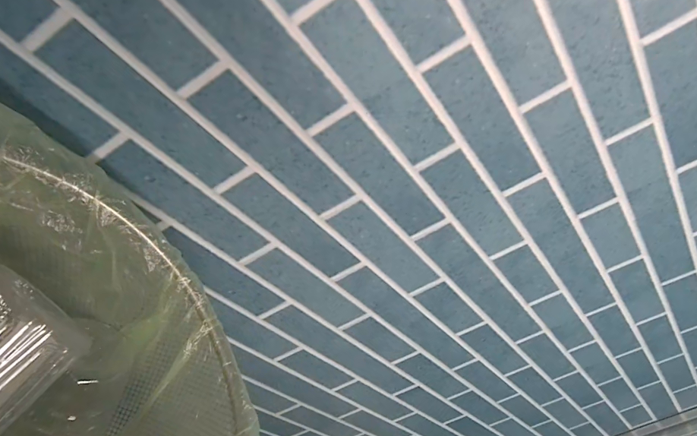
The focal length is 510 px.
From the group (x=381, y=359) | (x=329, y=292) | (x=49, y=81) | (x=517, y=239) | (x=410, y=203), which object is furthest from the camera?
(x=381, y=359)

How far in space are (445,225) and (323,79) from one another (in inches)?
6.20

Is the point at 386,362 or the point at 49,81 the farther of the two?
the point at 386,362

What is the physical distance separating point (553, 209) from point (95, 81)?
12.72 inches

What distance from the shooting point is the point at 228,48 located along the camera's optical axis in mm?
304

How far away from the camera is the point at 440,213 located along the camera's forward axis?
39.9 centimetres

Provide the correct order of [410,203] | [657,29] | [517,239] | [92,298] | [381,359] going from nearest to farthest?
1. [657,29]
2. [92,298]
3. [410,203]
4. [517,239]
5. [381,359]

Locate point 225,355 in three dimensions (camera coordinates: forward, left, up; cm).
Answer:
(34.1, 7.3, -8.1)

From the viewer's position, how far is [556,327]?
52.9 centimetres

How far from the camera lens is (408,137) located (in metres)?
0.346

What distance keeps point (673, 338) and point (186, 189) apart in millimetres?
557

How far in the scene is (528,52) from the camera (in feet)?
0.979

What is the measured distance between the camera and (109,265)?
33.7 cm

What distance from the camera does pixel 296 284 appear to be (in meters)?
0.459

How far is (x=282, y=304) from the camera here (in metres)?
0.480

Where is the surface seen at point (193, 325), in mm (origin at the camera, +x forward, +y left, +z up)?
(342, 91, -63)

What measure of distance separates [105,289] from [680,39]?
384mm

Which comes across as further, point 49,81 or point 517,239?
point 517,239

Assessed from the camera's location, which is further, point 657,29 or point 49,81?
point 49,81

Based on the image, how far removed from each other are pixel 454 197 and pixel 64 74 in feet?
0.830

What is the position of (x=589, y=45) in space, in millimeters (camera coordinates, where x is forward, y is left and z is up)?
(293, -149, 99)

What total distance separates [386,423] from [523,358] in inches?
8.36

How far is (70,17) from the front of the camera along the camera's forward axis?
29.4 cm
